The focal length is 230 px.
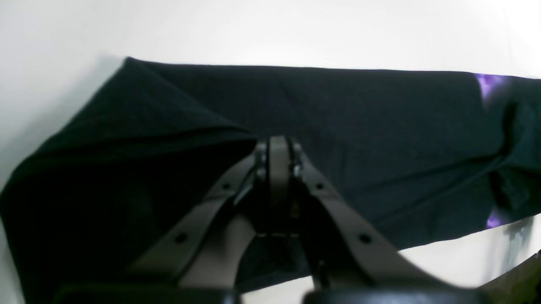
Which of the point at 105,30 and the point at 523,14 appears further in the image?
the point at 523,14

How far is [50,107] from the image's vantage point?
0.136 metres

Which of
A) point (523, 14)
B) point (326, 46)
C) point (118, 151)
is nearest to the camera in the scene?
point (118, 151)

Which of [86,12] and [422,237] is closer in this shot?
[86,12]

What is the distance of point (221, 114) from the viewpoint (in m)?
0.159

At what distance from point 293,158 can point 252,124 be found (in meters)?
0.072

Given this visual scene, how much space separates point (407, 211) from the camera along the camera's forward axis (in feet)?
0.660

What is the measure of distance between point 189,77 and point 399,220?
20.4cm

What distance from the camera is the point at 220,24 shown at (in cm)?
16.3

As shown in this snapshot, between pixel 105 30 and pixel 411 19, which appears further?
pixel 411 19

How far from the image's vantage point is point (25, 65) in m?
0.131

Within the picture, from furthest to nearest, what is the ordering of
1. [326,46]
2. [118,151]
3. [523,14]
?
[523,14] → [326,46] → [118,151]

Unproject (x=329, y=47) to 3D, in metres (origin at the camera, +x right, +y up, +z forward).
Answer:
(0.044, 0.087, 0.186)

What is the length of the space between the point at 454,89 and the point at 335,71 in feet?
0.460

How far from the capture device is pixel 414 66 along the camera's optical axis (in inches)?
8.40

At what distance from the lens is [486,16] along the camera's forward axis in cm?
24.1

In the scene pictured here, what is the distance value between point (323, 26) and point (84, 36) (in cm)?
16.5

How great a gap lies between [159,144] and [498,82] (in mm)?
336

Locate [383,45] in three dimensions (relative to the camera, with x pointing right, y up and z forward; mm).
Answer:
(96, 96, 202)

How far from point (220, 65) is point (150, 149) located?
75 millimetres

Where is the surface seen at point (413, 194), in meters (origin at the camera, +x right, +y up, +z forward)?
(0.122, -0.035, 0.202)

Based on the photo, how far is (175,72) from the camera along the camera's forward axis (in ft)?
0.500

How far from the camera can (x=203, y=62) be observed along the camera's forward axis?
0.160 metres
